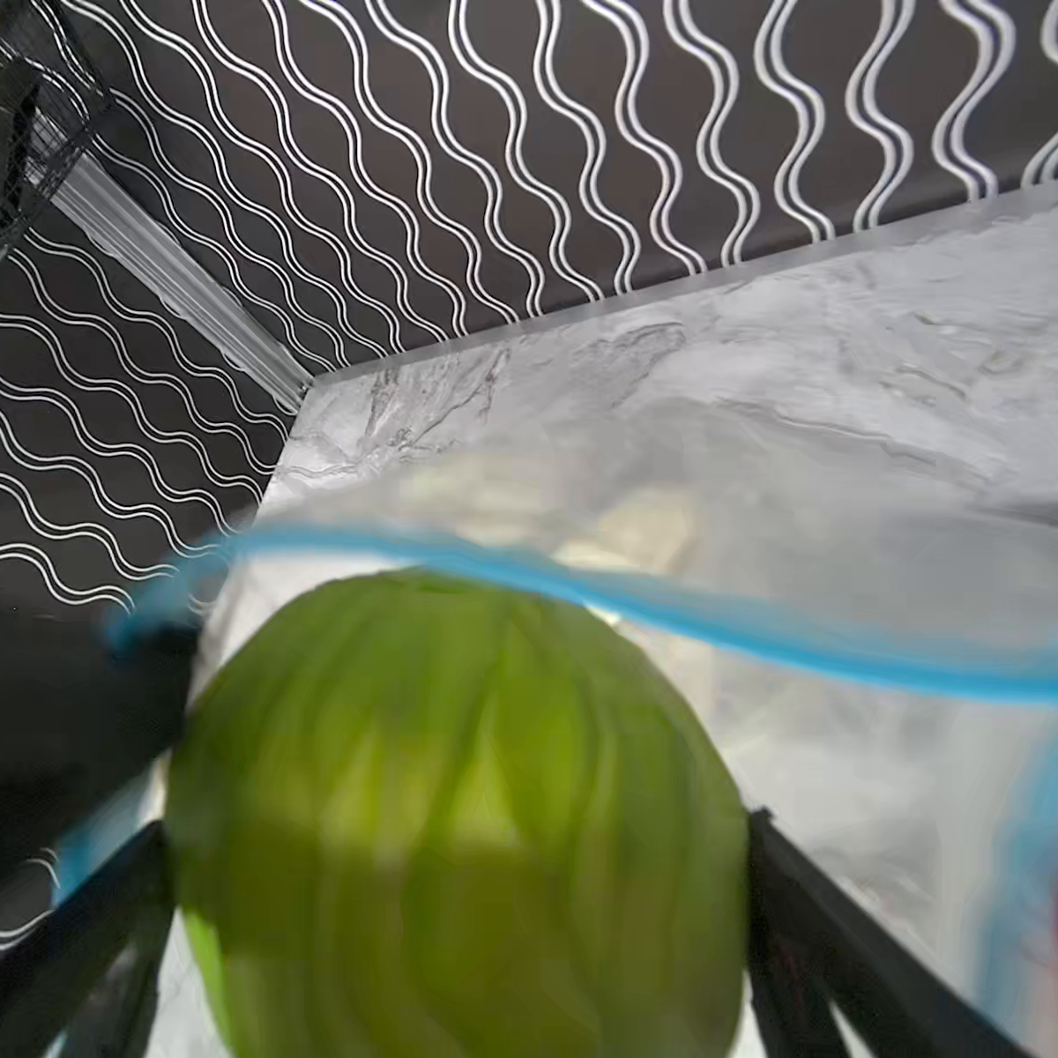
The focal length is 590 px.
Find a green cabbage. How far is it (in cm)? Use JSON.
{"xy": [458, 831], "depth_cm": 7.1}
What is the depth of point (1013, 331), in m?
0.296
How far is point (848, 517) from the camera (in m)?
0.297
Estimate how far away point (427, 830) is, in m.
0.071
